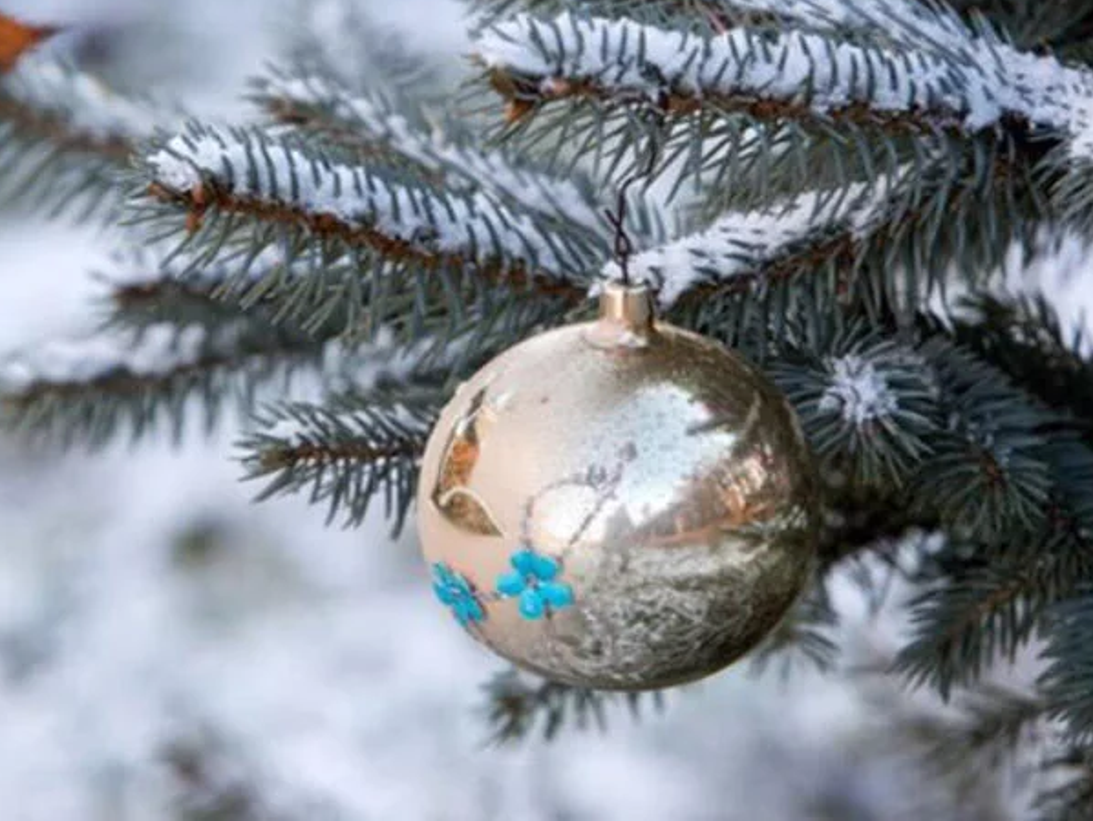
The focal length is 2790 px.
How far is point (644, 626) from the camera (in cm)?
43.1
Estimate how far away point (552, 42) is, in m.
0.397
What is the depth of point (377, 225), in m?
0.449
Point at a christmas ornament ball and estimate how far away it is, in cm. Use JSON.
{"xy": [616, 503], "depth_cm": 42.4}
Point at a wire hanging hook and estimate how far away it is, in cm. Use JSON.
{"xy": [624, 202], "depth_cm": 45.4}
